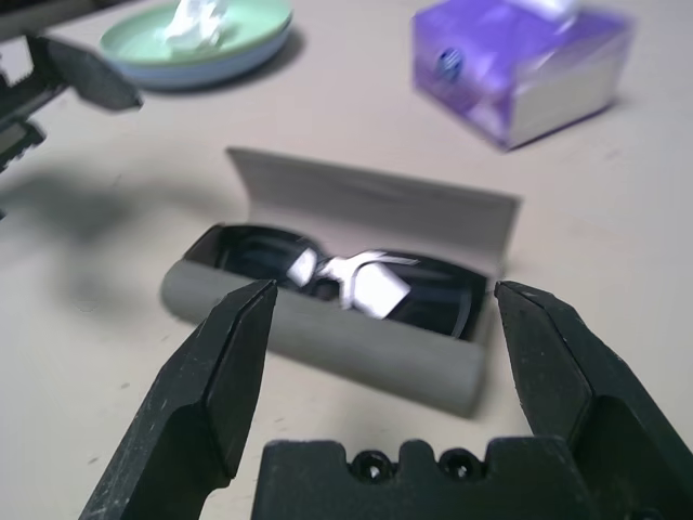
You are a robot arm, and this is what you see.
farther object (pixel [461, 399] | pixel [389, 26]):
Pixel [389, 26].
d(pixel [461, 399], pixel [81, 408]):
159 millimeters.
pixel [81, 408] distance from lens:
182 millimeters.
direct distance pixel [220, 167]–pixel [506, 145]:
196 millimeters.
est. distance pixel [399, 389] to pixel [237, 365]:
99 millimeters.
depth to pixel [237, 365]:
93 millimeters.
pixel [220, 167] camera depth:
299 millimeters.
